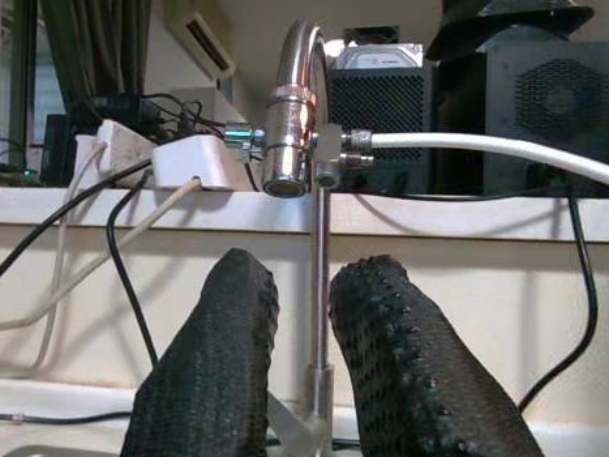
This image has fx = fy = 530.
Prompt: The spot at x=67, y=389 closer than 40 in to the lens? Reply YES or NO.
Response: YES

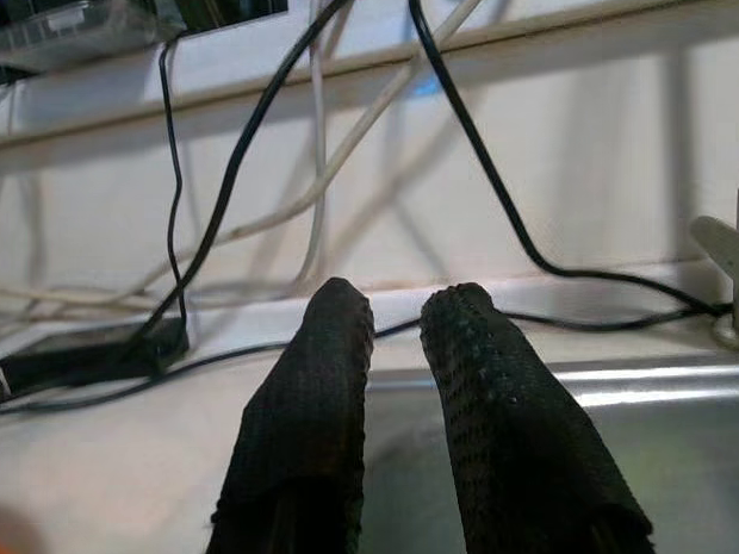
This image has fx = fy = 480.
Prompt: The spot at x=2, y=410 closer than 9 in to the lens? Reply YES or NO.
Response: NO

